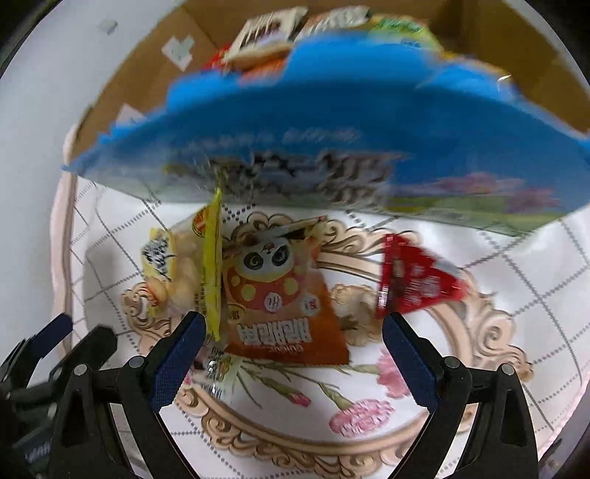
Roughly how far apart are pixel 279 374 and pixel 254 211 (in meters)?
0.134

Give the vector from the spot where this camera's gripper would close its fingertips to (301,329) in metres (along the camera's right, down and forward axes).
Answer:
(0.003, 0.013, 0.006)

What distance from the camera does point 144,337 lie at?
0.625 feet

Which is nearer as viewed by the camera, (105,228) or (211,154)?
(211,154)

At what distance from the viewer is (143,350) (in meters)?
0.188

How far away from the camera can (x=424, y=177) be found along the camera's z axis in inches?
3.22

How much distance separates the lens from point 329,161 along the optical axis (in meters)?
0.087

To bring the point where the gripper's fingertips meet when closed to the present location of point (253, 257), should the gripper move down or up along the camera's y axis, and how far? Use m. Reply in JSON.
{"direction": "up", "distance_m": 0.031}

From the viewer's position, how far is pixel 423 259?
0.453 feet

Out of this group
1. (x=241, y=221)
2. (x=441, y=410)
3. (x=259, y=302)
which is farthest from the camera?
(x=241, y=221)

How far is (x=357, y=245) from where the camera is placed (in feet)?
0.540

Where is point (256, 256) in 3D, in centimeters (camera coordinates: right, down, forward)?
(-2.5, 0.5, 14.9)

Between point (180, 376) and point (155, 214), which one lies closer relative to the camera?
point (180, 376)

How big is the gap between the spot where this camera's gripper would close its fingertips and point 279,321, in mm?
17

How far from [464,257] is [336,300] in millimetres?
105

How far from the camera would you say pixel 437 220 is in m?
0.140

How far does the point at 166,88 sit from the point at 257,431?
36.1cm

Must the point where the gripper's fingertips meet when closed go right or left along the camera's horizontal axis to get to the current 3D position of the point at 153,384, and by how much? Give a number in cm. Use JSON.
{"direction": "left", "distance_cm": 4.8}

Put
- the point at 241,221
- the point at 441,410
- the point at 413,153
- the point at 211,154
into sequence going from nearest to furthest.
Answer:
1. the point at 441,410
2. the point at 413,153
3. the point at 211,154
4. the point at 241,221

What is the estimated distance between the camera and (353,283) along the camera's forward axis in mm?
163

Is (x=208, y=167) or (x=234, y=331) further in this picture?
(x=234, y=331)

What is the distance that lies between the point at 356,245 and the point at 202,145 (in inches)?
4.87

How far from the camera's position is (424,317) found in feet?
0.479

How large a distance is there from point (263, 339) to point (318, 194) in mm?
98

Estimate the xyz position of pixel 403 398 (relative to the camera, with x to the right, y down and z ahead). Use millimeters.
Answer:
(86, 119, 138)

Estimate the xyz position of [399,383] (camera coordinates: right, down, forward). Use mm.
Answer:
(81, 104, 142)

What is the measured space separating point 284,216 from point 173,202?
0.120 metres
